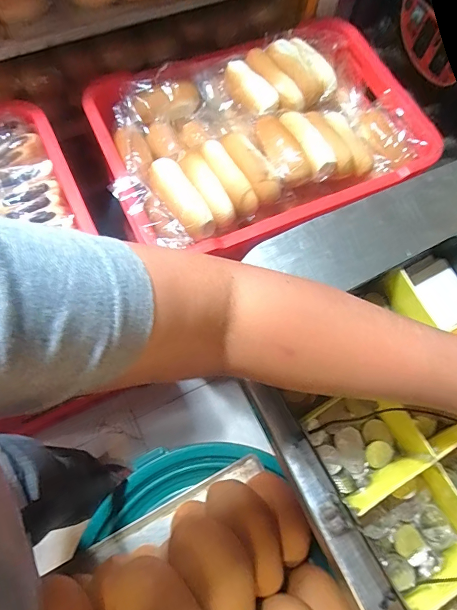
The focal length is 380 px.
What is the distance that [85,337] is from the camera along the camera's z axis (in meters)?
0.16

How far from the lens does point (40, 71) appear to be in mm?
654

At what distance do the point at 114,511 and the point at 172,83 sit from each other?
2.264 ft

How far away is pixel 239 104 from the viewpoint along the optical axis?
628mm

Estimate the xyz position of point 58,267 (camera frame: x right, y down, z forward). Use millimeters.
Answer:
(-71, -16, 160)

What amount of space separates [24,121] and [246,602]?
739mm

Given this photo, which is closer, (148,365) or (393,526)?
(148,365)

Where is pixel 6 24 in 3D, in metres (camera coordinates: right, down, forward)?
(-0.336, -0.424, 0.578)

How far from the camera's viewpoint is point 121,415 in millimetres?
1135

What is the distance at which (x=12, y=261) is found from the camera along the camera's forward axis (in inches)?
5.74

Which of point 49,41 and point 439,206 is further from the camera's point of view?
point 49,41

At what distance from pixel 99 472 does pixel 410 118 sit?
1000 millimetres

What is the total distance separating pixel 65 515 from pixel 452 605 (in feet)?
2.67

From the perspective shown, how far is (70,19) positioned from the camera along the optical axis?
1.975 ft

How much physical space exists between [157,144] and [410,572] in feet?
2.10

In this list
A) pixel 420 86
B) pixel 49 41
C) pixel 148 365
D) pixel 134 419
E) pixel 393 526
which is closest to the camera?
pixel 148 365

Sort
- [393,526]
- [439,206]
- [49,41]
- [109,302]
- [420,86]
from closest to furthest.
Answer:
[109,302] → [393,526] → [439,206] → [49,41] → [420,86]

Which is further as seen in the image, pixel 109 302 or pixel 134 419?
pixel 134 419

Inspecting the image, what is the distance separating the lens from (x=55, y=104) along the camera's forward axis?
0.72m

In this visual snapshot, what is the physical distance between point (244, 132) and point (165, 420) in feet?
2.82

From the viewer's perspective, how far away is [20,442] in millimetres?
523

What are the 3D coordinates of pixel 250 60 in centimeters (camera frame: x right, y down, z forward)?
(3.6, -40.8, 63.8)

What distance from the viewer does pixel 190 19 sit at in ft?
2.28
